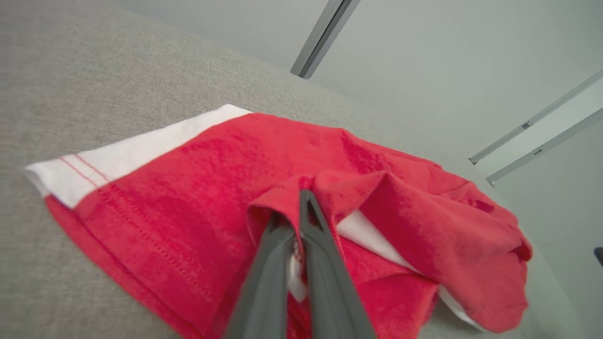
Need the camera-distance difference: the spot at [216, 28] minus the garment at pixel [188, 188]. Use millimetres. around 374 mm
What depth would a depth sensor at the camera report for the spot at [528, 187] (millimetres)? around 936 mm
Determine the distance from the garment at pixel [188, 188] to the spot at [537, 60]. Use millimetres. around 1108 mm
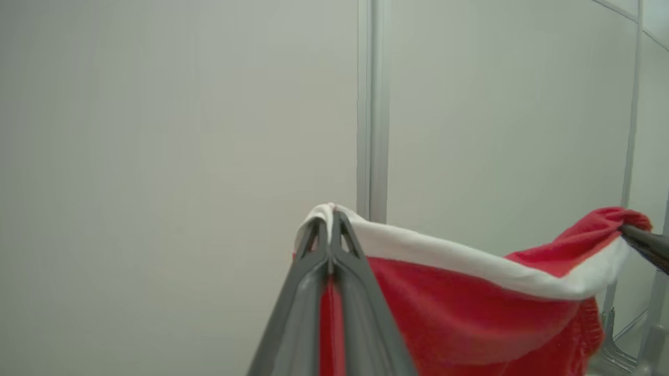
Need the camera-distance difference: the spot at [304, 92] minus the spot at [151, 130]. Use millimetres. around 78 mm
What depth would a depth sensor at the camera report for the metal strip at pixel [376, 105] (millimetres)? around 475 mm
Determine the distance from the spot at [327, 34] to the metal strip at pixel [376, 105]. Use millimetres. around 144 mm
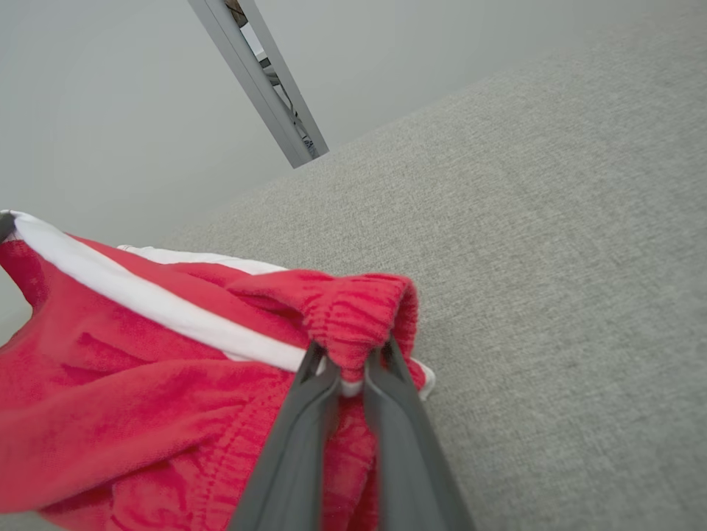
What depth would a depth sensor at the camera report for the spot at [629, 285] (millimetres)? around 116 mm
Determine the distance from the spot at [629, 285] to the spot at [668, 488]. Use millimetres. around 61 mm
